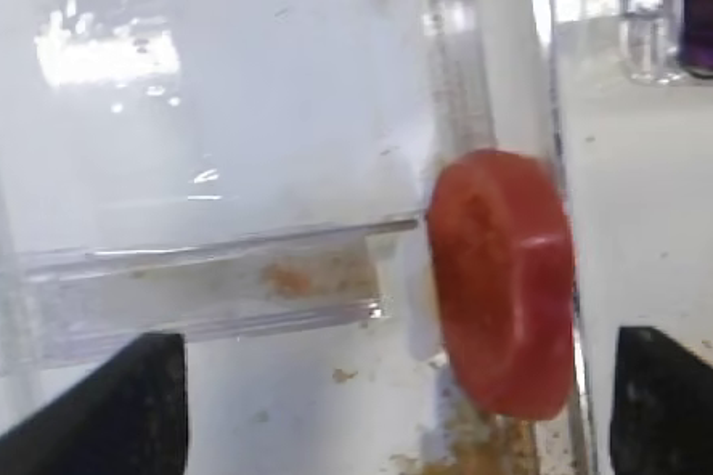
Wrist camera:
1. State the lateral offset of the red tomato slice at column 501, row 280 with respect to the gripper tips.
1.2 in right
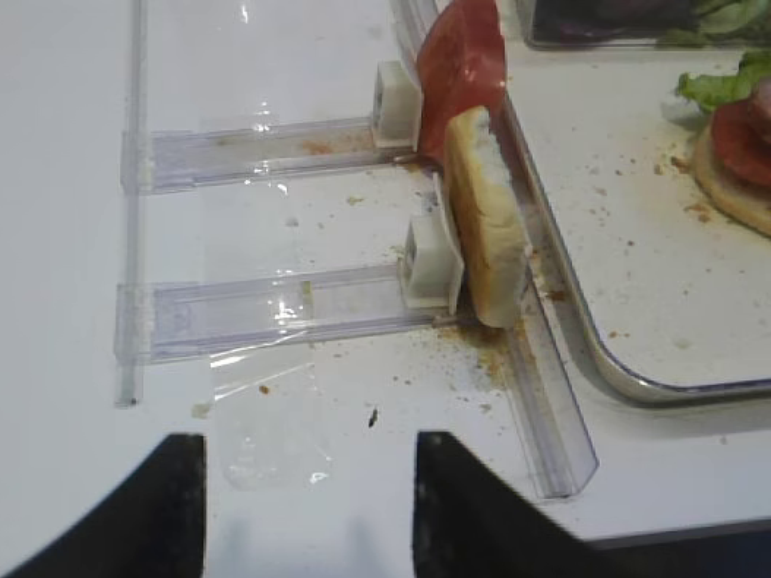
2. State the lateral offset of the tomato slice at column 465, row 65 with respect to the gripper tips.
3.0 in right
